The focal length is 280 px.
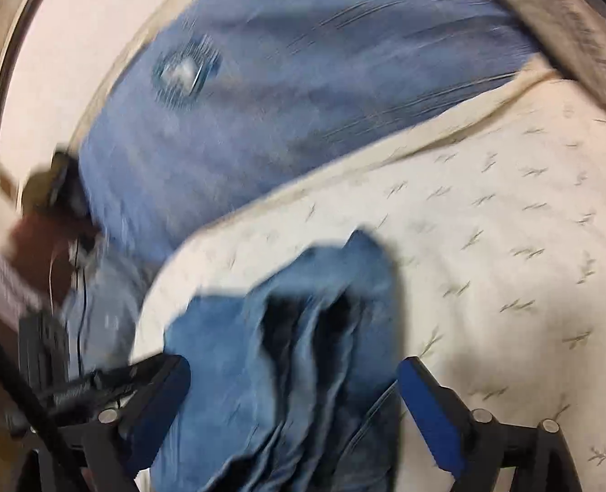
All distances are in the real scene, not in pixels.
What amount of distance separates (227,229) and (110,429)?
0.384m

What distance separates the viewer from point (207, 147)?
16.40 inches

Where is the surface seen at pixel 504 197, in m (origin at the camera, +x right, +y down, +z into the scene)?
(0.172, -0.048, 0.193)

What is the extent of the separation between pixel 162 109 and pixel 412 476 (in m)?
0.569

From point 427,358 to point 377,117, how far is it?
0.952 ft

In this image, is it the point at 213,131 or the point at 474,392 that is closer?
the point at 474,392

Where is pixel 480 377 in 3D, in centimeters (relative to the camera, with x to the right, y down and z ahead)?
(10.5, 7.2, 12.6)

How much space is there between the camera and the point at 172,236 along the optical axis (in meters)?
0.530

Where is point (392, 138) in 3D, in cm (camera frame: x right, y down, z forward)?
(11.1, -13.6, 32.0)

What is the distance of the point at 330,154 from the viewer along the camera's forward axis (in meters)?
0.367

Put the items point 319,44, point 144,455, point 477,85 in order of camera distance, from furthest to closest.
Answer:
1. point 319,44
2. point 477,85
3. point 144,455

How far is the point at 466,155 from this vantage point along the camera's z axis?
0.801ft

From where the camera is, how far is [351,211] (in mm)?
296

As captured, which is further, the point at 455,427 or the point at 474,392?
the point at 474,392

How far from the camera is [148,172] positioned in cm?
47.7

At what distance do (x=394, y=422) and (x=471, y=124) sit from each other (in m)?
0.306

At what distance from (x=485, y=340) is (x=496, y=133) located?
224 mm

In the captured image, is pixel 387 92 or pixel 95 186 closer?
pixel 387 92

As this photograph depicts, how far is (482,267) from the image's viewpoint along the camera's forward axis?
17.0cm

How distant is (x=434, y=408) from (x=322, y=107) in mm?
356

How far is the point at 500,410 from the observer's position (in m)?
0.105

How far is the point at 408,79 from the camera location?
28.2cm

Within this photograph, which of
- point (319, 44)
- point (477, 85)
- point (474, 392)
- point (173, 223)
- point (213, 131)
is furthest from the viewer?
point (173, 223)
